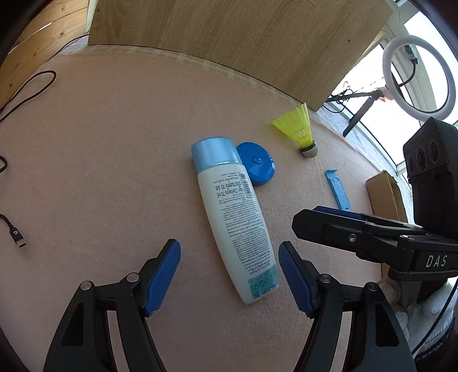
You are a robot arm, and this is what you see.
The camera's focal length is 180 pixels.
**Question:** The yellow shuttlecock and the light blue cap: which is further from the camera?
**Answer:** The yellow shuttlecock.

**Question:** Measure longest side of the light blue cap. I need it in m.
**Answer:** Approx. 0.040 m.

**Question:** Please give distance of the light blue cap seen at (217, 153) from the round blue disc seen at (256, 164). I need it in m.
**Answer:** Approx. 0.052 m.

